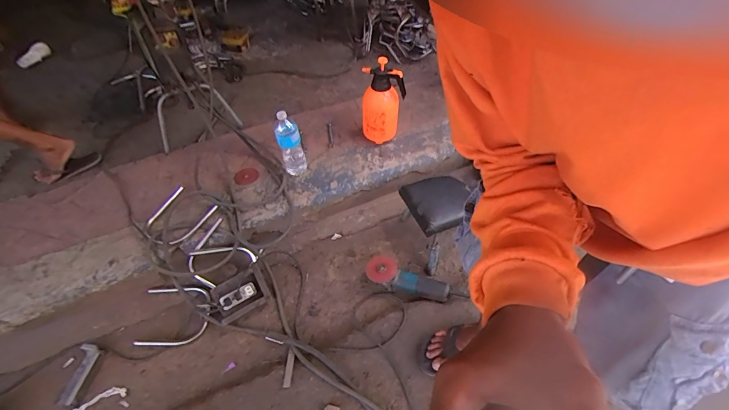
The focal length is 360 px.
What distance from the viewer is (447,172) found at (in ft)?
4.693

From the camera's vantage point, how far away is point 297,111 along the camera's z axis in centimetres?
153.4

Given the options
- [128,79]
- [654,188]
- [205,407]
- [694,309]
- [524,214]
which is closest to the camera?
[654,188]

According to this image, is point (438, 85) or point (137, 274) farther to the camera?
point (438, 85)

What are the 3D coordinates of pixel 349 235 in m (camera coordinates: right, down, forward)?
(-0.053, 0.109, 1.290)

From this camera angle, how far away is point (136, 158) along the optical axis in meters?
1.369

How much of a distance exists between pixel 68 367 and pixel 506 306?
50.96 inches

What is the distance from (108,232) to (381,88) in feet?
3.290

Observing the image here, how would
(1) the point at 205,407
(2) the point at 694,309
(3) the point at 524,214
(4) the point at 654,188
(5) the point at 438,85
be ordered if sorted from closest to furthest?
(4) the point at 654,188, (3) the point at 524,214, (2) the point at 694,309, (1) the point at 205,407, (5) the point at 438,85

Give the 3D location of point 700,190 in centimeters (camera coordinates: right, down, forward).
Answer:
(18.6, -0.8, 20.0)

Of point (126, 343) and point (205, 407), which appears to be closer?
point (205, 407)

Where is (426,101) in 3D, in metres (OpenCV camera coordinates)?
(0.270, -0.448, 1.558)

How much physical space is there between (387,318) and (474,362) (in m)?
0.893

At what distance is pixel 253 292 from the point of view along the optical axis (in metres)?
1.114

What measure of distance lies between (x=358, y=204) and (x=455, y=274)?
1.377ft

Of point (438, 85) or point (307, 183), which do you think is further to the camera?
point (438, 85)

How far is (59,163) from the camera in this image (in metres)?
1.310

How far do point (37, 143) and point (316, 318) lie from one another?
1.108 m

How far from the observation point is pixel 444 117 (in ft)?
4.873

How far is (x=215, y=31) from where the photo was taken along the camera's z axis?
2170 millimetres

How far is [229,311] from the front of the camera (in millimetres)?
1070

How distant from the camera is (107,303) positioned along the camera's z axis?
1.092 meters

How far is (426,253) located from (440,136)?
0.473 m
